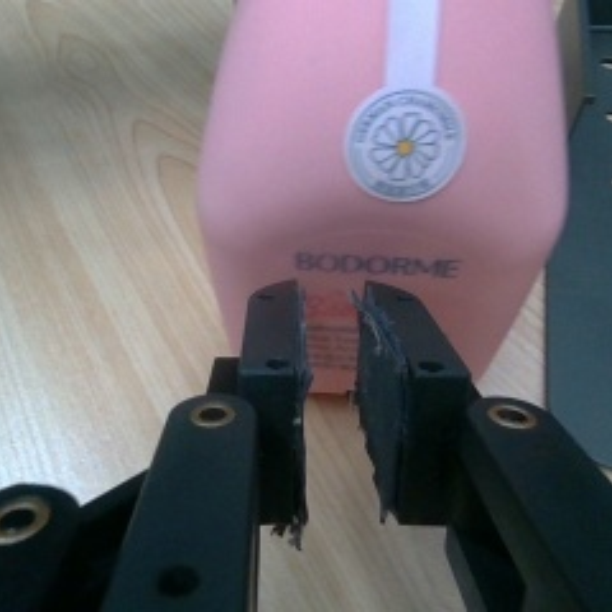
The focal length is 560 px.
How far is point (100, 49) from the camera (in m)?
0.279
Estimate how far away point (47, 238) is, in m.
0.197
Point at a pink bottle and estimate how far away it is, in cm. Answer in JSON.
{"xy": [386, 156], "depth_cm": 7.9}
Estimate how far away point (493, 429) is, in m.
0.068
